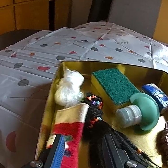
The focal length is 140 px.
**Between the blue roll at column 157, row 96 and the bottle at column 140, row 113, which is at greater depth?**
blue roll

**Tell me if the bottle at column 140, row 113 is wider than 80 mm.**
No

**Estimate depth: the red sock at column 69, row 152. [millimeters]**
166

